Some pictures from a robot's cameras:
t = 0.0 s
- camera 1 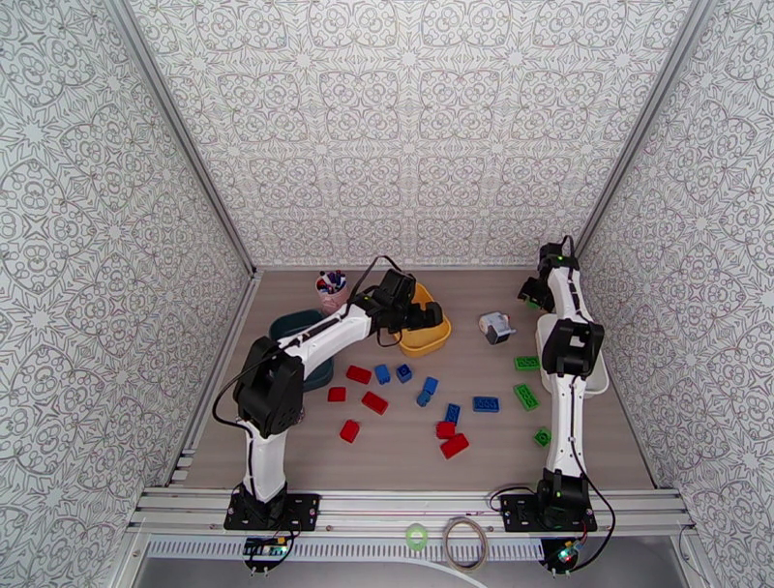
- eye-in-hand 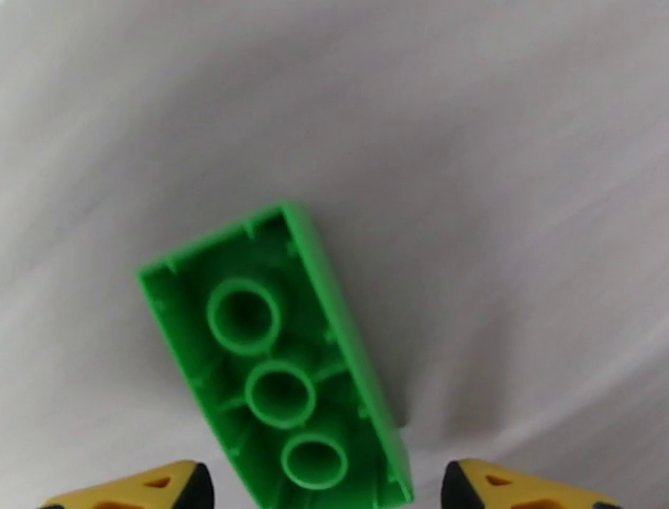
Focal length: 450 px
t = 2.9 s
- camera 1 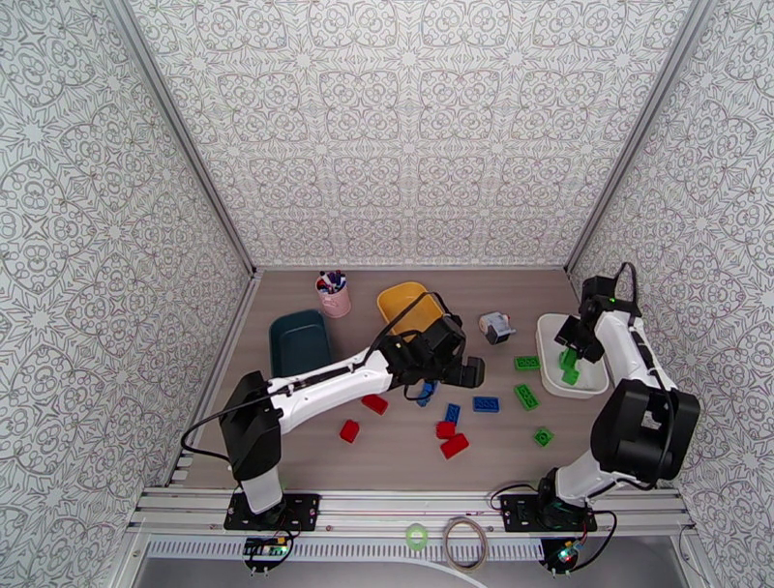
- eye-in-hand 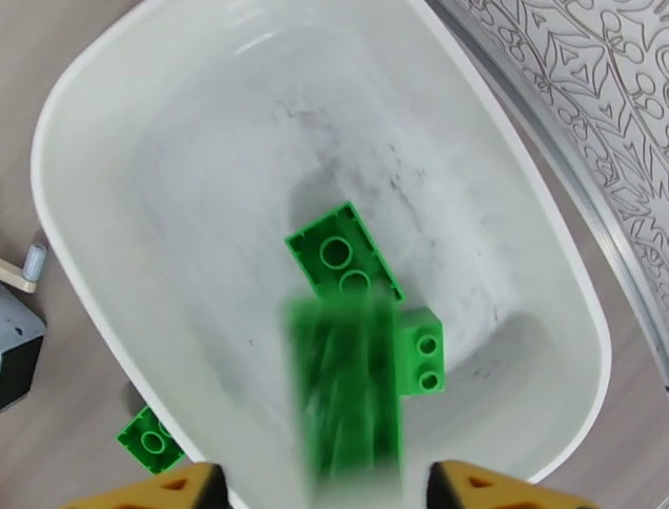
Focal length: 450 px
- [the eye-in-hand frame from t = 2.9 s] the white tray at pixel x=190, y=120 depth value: 0.20 m.
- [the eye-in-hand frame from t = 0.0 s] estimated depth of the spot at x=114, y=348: 0.10 m.
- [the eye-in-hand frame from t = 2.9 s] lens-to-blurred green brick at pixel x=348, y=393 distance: 0.16 m.
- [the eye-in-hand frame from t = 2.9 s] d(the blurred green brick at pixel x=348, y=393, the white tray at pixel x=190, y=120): 0.14 m.
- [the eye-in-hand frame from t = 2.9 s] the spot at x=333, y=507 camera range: 0.17 m.
